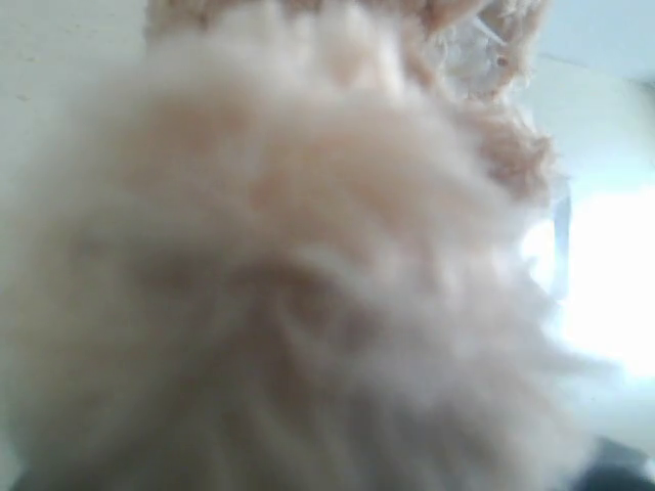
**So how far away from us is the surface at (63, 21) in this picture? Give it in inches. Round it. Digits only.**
11

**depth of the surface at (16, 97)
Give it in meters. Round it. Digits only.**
0.26

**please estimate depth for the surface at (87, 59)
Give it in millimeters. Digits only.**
290

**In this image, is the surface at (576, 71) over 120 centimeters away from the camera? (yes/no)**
No.

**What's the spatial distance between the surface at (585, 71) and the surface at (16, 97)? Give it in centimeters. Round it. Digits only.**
85

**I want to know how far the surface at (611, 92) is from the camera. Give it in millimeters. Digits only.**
883

